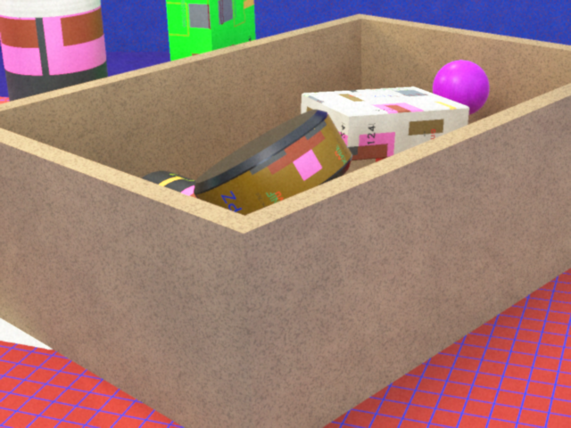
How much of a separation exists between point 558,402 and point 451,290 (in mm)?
83

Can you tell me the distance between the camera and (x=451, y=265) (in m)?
0.542

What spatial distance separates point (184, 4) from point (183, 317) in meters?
0.377

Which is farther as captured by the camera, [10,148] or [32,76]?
[32,76]

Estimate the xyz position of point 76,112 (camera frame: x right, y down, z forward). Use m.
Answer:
(-0.134, -0.065, 0.639)

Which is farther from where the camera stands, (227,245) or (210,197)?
(210,197)

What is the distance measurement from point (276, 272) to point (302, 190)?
0.258 ft

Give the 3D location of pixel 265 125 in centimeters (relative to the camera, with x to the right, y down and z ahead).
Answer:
(-1.5, -6.8, 76.7)

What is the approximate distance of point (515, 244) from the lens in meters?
0.588

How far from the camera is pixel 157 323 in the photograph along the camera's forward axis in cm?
48.5

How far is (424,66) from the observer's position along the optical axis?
0.786 metres

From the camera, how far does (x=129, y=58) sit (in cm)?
402.7

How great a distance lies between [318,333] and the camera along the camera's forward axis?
18.54 inches

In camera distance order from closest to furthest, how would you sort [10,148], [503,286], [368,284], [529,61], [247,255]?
1. [247,255]
2. [368,284]
3. [10,148]
4. [503,286]
5. [529,61]

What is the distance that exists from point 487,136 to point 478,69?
0.176m

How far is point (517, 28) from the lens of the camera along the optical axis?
12.747 ft

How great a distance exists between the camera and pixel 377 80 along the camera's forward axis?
824 millimetres
